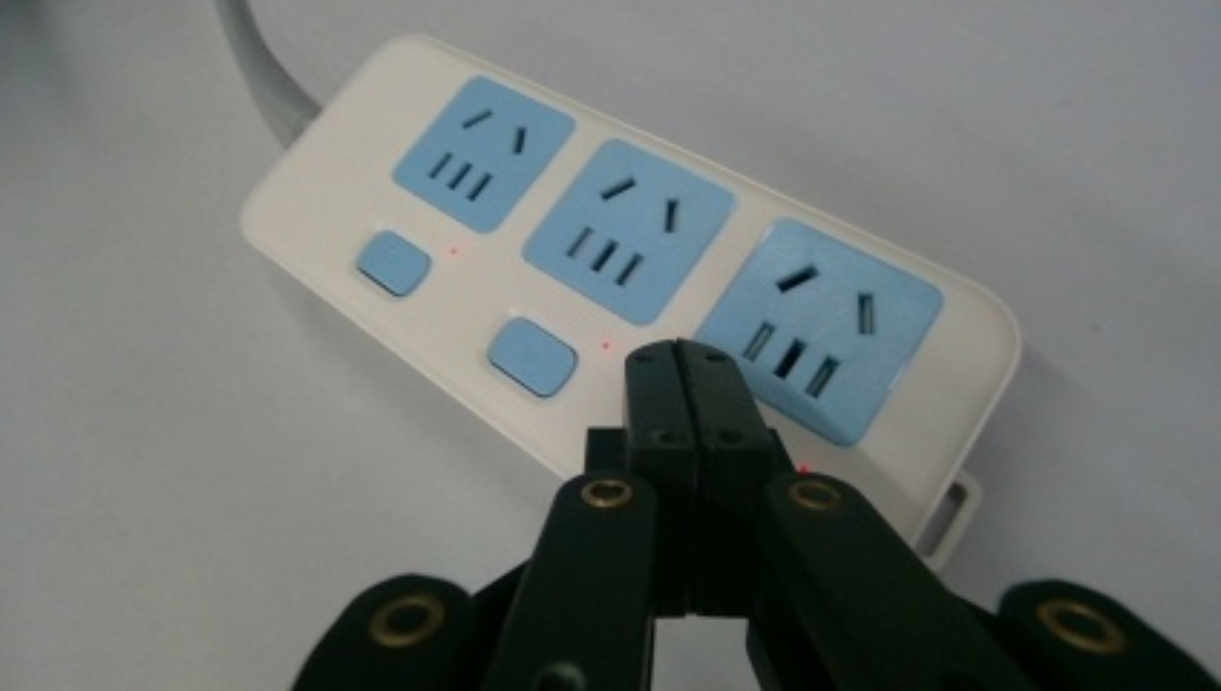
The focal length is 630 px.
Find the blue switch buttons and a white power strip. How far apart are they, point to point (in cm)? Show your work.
Blue switch buttons: at (531, 352), depth: about 12.3 cm
White power strip: at (436, 303), depth: about 13.2 cm
Gap in the image plane: about 2.4 cm
Depth gap = 13.2 - 12.3 = 0.9 cm
Total distance = sqrt(gap in the image plane^2 + depth gap^2) = sqrt(2.4^2 + 0.9^2) = 2.6 cm
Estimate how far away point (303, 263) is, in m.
0.145
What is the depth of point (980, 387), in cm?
10.3
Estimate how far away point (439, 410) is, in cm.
15.6
